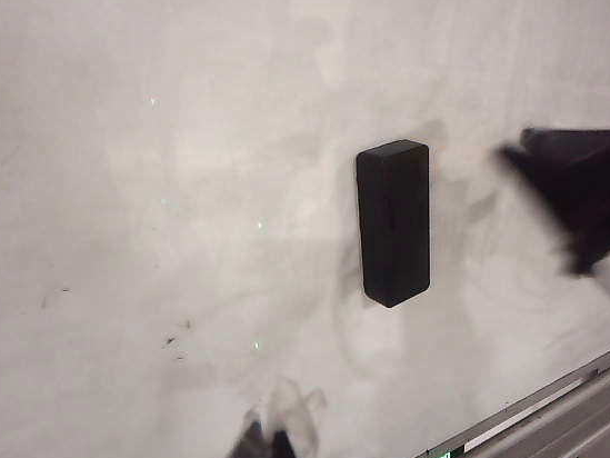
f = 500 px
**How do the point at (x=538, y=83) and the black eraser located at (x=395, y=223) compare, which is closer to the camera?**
the black eraser located at (x=395, y=223)

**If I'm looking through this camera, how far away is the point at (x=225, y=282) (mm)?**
338 millimetres

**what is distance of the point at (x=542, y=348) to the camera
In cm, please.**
61.5 centimetres

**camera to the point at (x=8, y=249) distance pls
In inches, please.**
10.3 inches

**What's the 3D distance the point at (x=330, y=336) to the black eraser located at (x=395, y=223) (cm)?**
10.9 centimetres

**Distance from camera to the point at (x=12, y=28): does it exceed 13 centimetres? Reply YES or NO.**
YES

